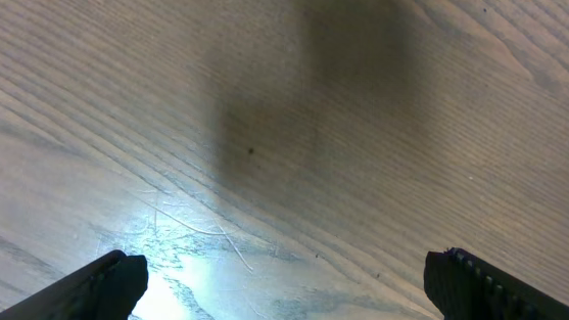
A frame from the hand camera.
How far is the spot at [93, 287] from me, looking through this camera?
It's roughly 3.1 in from the lens.

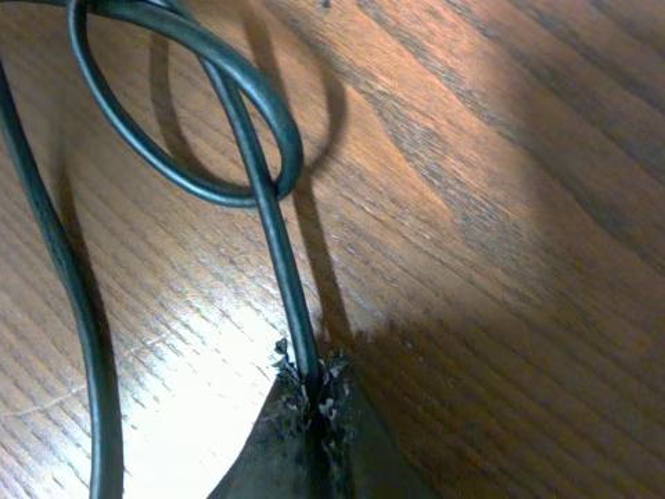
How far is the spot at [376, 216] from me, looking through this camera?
It's roughly 4.0 in from the lens.

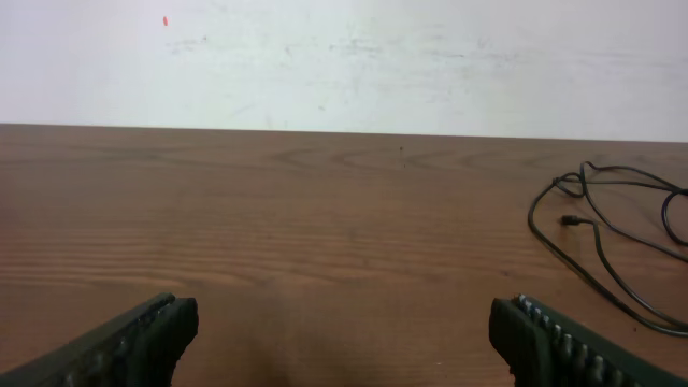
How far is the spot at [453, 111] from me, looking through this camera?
It's roughly 24.4 in from the lens.

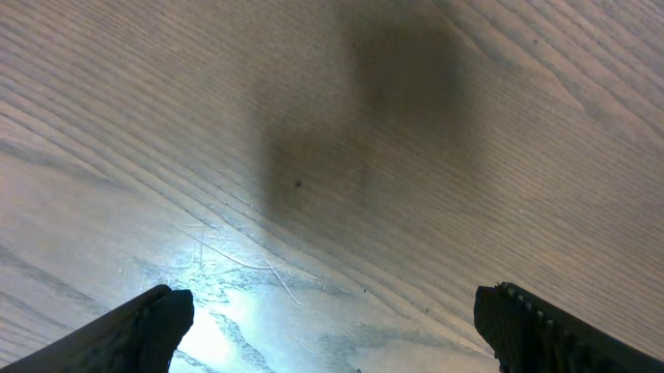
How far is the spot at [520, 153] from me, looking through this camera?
It's roughly 8.9 in from the lens.

